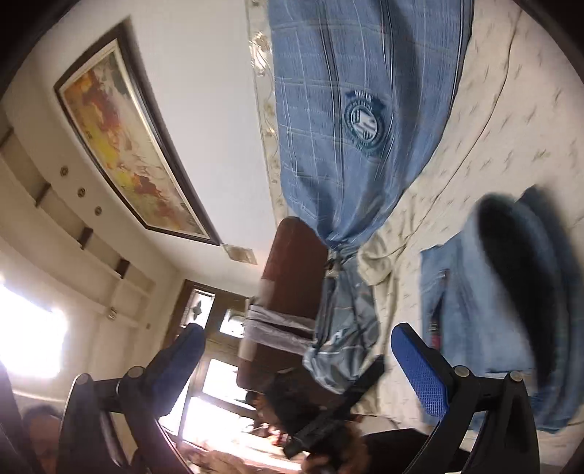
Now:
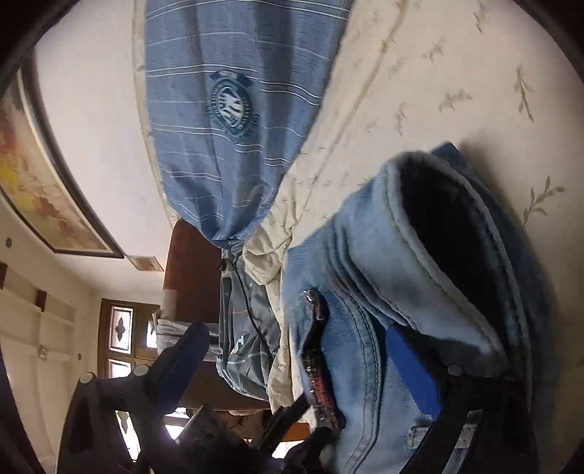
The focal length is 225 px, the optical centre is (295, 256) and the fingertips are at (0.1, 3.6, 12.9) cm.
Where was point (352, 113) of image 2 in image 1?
[471, 150]
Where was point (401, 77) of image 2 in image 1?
[509, 129]
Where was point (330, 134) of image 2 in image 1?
[453, 162]
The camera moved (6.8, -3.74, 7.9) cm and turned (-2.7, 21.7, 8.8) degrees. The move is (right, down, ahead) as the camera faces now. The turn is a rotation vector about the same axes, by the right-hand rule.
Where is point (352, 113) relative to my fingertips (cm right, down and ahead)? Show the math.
Match in image 1: (471, 150)
Lens distortion: too large to triangulate
Depth ≈ 21.1 cm
Right of the camera ≈ 6.5 cm
Down from the camera ≈ -16.2 cm
From the fingertips = (right, down, depth) - fingertips = (6.5, -16.2, 21.1) - (0.1, 3.6, 12.9) = (6.4, -19.8, 8.2) cm
Between the fingers? no
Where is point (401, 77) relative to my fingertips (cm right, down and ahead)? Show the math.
Match in image 1: (509, 129)
Lens distortion: too large to triangulate
Depth ≈ 12.1 cm
Right of the camera ≈ 8.5 cm
Down from the camera ≈ -14.2 cm
From the fingertips = (right, down, depth) - fingertips = (8.5, -14.2, 12.1) - (0.1, 3.6, 12.9) = (8.4, -17.8, -0.8) cm
Between the fingers? no
